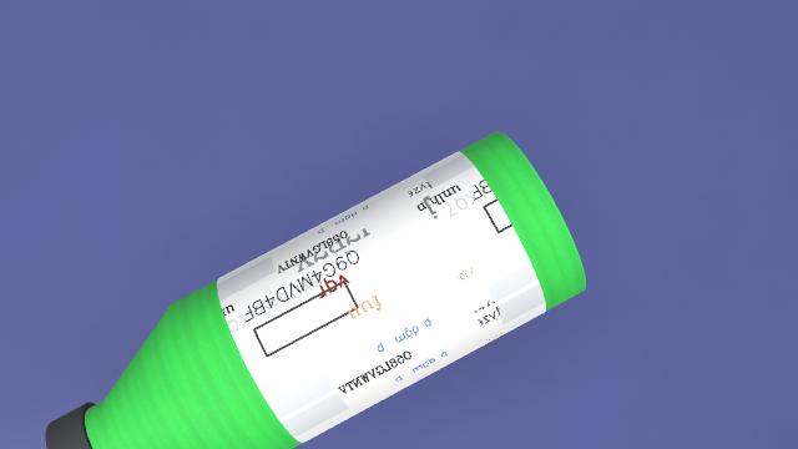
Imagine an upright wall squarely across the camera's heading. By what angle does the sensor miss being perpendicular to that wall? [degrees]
5°

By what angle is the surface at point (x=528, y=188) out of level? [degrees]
14°

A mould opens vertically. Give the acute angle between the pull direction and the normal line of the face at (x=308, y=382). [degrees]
25°

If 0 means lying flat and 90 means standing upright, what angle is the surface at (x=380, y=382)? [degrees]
52°

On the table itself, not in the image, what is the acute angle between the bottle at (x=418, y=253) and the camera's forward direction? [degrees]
62°

